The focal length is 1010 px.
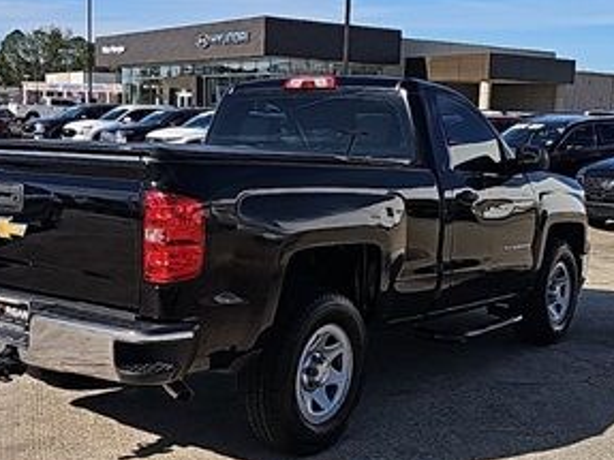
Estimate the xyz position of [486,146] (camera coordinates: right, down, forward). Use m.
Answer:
(1.16, -0.54, 6.57)

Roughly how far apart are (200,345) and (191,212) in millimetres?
564

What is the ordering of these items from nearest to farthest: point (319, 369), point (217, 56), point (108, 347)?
point (108, 347) → point (319, 369) → point (217, 56)

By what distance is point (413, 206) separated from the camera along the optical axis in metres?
5.62

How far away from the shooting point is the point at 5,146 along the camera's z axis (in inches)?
191

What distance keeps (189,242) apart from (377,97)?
2.25m

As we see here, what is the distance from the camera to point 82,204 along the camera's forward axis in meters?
4.38

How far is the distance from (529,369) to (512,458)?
183 centimetres

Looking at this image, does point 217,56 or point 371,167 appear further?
point 217,56

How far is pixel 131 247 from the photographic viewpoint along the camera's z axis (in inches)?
166

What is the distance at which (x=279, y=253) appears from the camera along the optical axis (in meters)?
4.59

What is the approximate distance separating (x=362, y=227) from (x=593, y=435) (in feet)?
5.66

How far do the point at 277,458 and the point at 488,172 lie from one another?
2518mm

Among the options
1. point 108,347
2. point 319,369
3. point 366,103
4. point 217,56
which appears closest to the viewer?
point 108,347

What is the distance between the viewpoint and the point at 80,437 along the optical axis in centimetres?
512

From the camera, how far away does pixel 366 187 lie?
521 cm

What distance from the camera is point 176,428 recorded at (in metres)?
5.31

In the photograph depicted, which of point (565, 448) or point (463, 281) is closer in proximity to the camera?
point (565, 448)

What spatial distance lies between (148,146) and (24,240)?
0.86 metres

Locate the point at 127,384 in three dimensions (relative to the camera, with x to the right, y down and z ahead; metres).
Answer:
(-0.74, 0.63, 4.17)

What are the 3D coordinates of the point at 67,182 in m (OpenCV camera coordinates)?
(-1.06, -0.21, 4.45)

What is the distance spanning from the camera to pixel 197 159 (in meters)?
4.27
